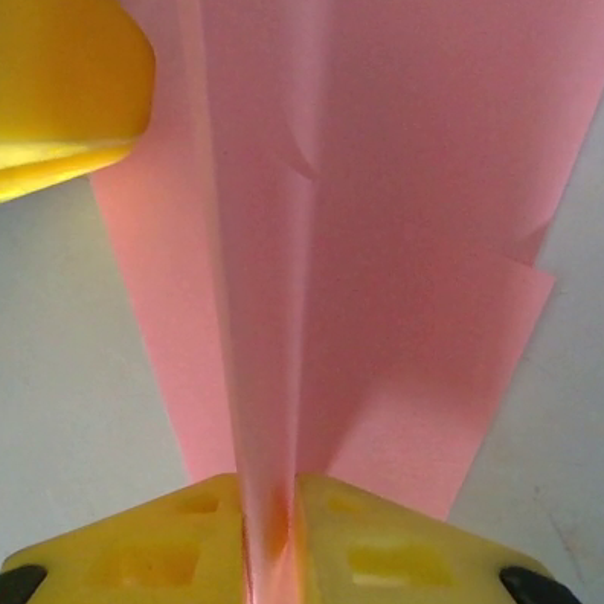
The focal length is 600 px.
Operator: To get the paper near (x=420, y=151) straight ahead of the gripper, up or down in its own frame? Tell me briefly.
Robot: Go up.
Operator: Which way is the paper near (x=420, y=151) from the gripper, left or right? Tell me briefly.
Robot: The paper near (x=420, y=151) is positioned to the gripper's right.
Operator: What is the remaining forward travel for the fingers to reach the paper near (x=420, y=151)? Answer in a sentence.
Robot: To be level with the paper near (x=420, y=151), the gripper must still advance 0.9 in.
